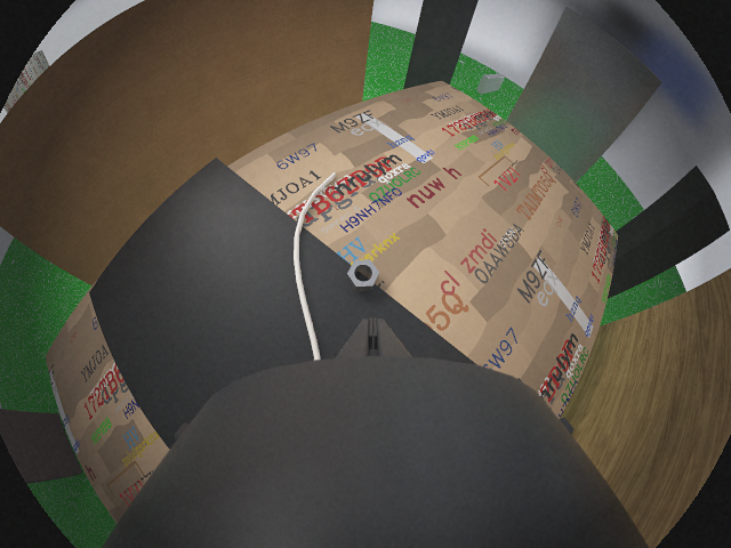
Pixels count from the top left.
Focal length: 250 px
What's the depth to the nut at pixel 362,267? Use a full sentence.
In this image, the depth of the nut at pixel 362,267 is roughly 235 millimetres.
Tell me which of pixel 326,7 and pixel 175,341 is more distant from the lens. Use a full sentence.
Between pixel 326,7 and pixel 175,341, the object deeper in the scene is pixel 326,7.
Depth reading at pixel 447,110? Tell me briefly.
Pixel 447,110 is at a depth of 378 millimetres.
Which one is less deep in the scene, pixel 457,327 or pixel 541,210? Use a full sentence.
Of pixel 457,327 and pixel 541,210, nearest the camera position is pixel 457,327.
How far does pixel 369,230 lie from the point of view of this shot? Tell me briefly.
Pixel 369,230 is at a depth of 260 millimetres.
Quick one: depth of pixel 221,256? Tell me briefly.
The camera's distance to pixel 221,256 comes out to 232 millimetres.
